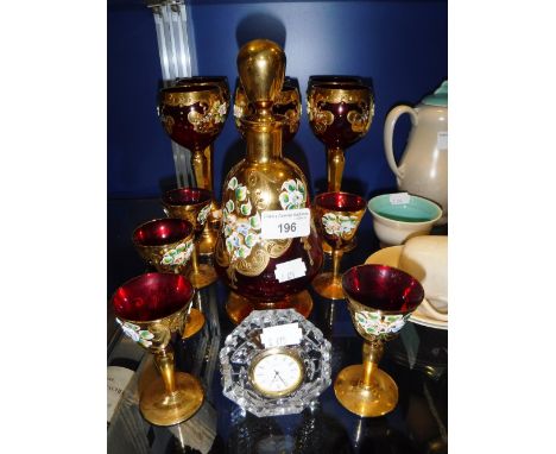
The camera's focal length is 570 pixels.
What's the camera depth reading for the white saucer? Answer in centimeters. Answer in a sentence.
Answer: Relative to the camera, the white saucer sits at a depth of 54 centimetres.
How far into the scene is the gilded glass decanter, counting from the camera? Answer in centimeters. Answer in a sentence.
Answer: The camera sees the gilded glass decanter at a depth of 45 centimetres.
Report the depth value at the red glass goblet at (209, 155). Answer in centimeters. Answer in a sentence.
Answer: From the lens, the red glass goblet at (209, 155) is about 63 centimetres away.
